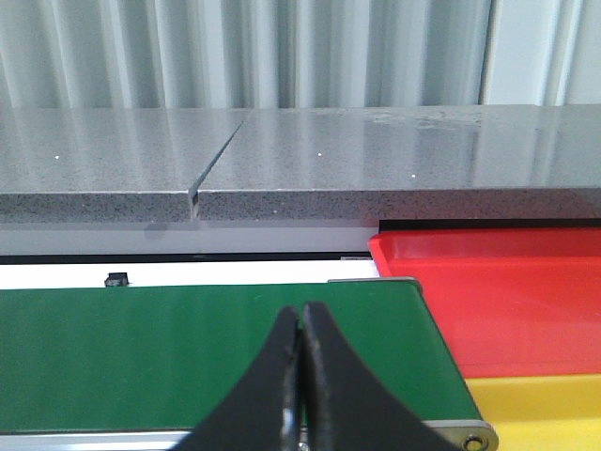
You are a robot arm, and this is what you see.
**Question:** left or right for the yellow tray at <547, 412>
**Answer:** right

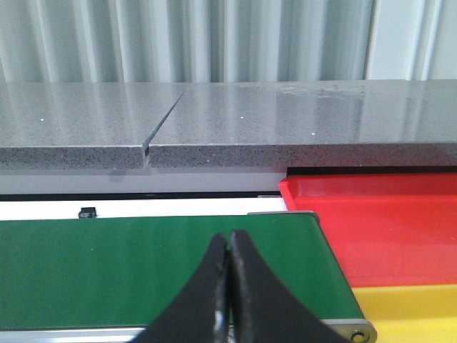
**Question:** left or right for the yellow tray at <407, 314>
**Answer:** right

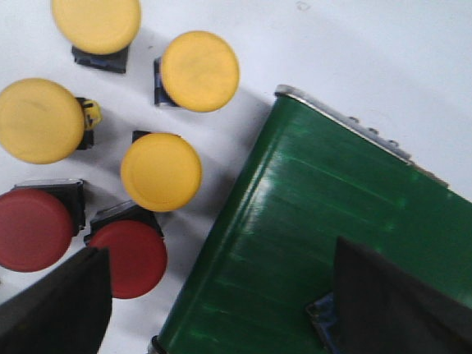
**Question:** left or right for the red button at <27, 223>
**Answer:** left

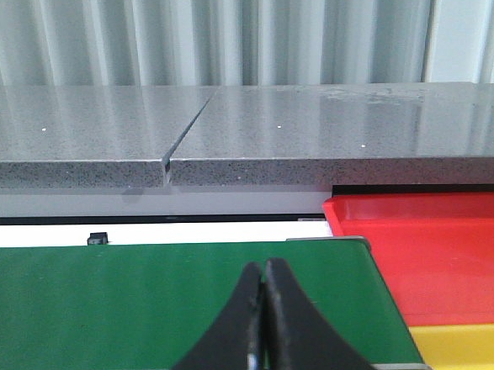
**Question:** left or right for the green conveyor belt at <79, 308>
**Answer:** left

